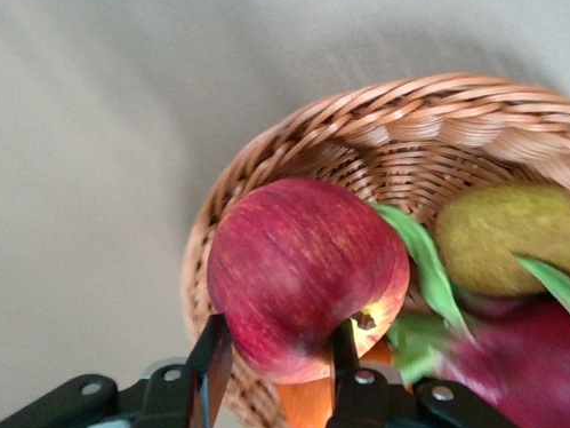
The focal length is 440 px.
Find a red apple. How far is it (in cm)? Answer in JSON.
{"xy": [304, 266], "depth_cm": 13.7}
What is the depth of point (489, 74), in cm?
23.0
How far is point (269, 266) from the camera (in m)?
0.138
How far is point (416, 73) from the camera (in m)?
0.235
